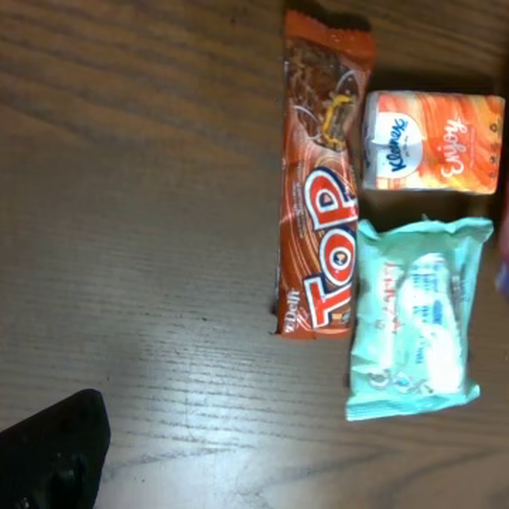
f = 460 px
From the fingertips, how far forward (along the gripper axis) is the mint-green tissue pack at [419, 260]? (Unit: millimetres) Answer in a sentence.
Along the tool axis, the mint-green tissue pack at [419, 260] sits beyond the tool tip by 157 mm.
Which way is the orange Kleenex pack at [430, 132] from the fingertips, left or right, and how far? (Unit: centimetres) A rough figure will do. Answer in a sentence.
The left/right displacement of the orange Kleenex pack at [430, 132] relative to the tool tip is 6 cm right.
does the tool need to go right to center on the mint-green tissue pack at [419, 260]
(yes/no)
yes
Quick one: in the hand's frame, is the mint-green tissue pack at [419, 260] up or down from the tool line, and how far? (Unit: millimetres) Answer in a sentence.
The TCP, moving up or down in gripper coordinates to center on the mint-green tissue pack at [419, 260], needs to go 42 mm down.
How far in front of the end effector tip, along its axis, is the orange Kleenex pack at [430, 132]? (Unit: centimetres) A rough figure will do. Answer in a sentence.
The fingertips would draw even with the orange Kleenex pack at [430, 132] after a forward move of 18 cm.
